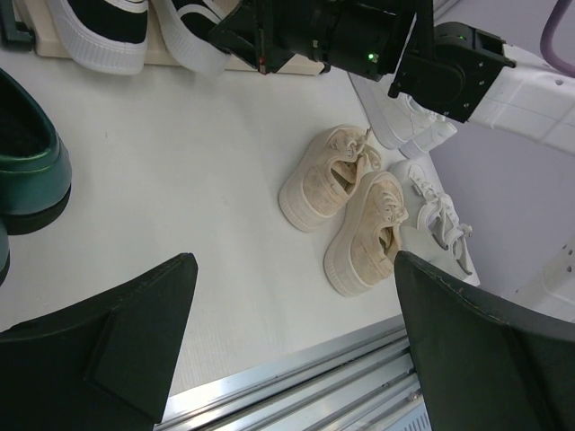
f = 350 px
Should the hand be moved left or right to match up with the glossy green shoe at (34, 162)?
Hmm, left.

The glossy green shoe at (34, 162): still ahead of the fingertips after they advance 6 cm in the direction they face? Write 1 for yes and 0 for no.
1

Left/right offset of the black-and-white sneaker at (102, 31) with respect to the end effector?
About 17.8 cm left.

